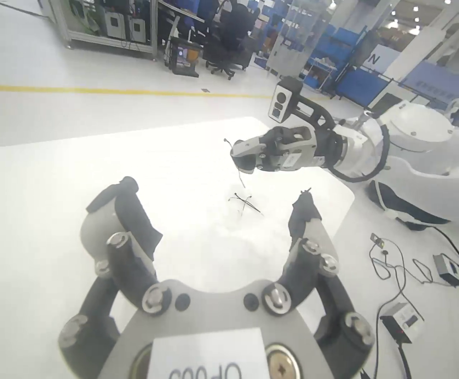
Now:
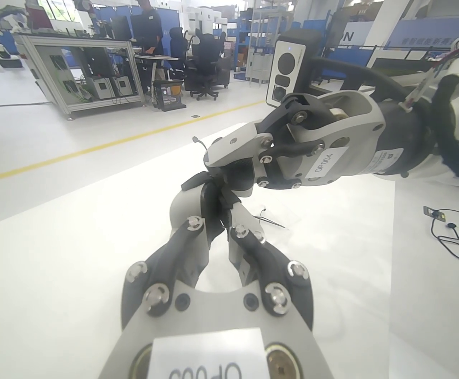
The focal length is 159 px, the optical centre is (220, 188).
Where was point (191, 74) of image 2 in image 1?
[212, 42]
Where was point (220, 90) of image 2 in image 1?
[237, 71]
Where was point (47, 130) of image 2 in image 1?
[40, 51]
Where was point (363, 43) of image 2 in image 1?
[383, 72]
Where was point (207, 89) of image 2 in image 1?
[224, 64]
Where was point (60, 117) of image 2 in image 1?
[57, 41]
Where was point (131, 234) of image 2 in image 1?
[141, 186]
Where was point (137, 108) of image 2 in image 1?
[147, 60]
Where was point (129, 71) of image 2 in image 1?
[148, 15]
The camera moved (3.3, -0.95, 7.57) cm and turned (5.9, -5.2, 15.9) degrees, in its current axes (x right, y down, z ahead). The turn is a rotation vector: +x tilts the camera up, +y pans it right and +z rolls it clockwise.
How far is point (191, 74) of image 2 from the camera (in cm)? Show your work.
In image 1: (212, 42)
Lens distortion: small
With the camera's turn undone = (212, 42) rotated by (-5.9, 5.2, -15.9) degrees = (192, 76)
Parallax in y = 76 - 74 = 2 px, too small to triangulate
Estimated depth ≈ 344.4 cm
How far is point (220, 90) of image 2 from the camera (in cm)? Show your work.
In image 1: (237, 71)
Lens distortion: small
With the camera's turn undone = (237, 71) rotated by (-5.9, 5.2, -15.9) degrees = (221, 92)
Parallax in y = 92 - 90 = 2 px, too small to triangulate
Estimated depth ≈ 418.7 cm
